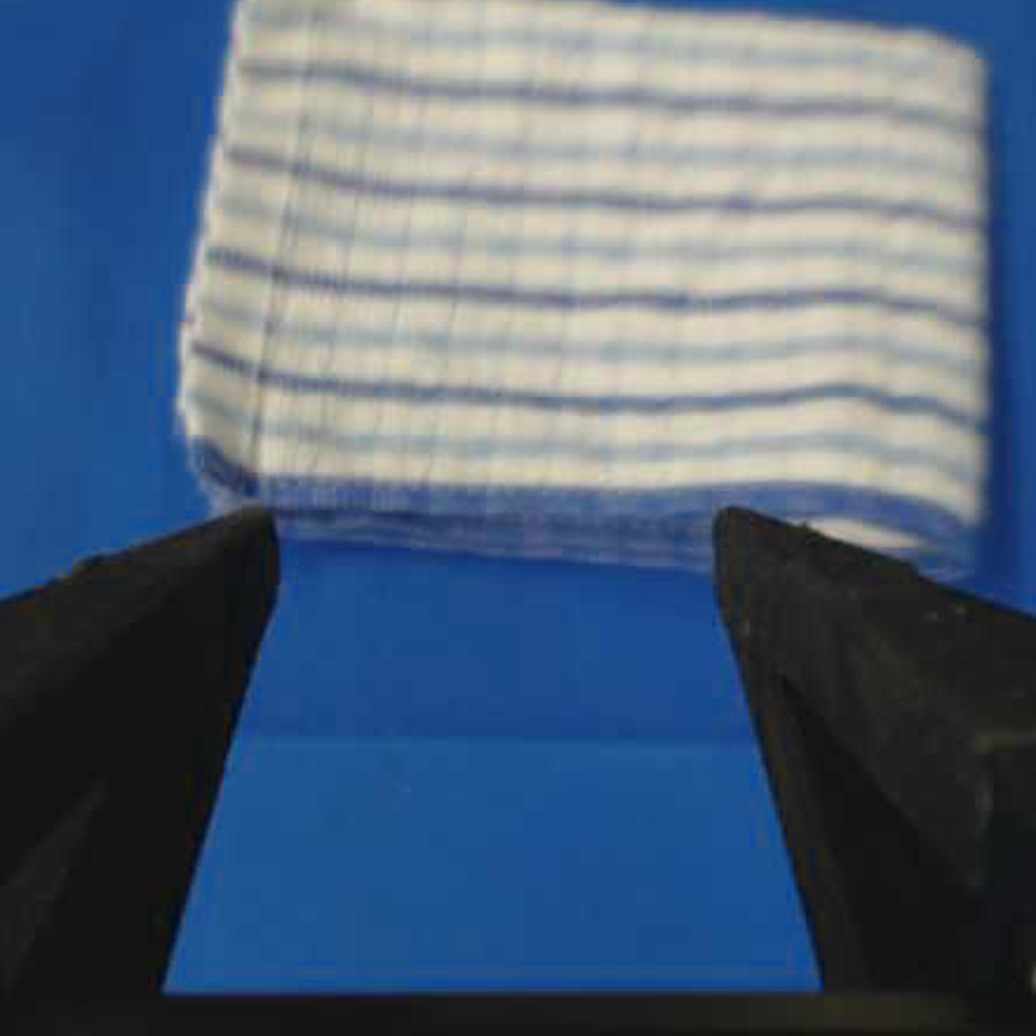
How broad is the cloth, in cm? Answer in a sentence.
The span of the cloth from edge to edge is 17.7 cm.
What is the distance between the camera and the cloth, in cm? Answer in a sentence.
The depth of the cloth is 34.9 cm.
